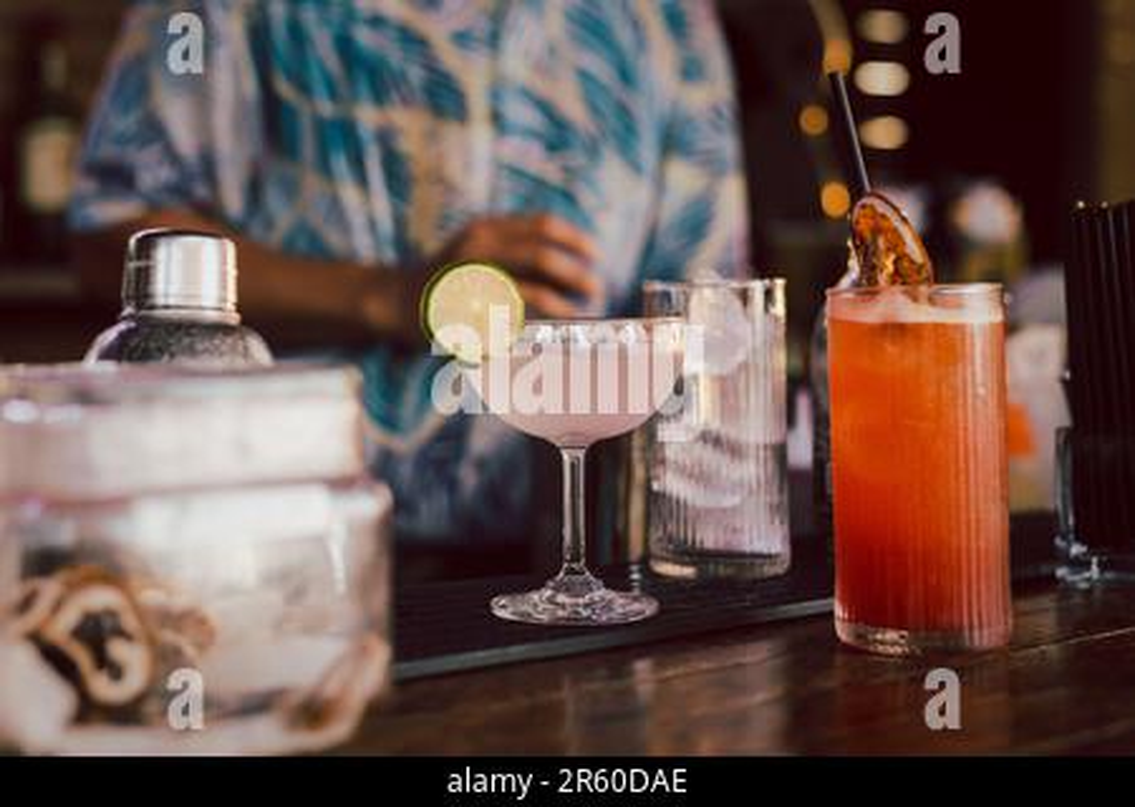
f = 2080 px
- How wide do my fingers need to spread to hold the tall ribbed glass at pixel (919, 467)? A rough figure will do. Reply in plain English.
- The real-world width of the tall ribbed glass at pixel (919, 467) is close to 8 centimetres.
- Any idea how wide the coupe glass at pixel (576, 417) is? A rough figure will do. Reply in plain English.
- From the image, the width of the coupe glass at pixel (576, 417) is estimated at 8 centimetres.
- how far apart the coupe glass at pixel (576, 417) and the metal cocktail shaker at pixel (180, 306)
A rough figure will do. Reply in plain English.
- The estimated distance from the metal cocktail shaker at pixel (180, 306) to the coupe glass at pixel (576, 417) is 23 centimetres.
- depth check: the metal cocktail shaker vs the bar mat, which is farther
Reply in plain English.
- Depth comparison of the metal cocktail shaker and the bar mat: the farther is the bar mat.
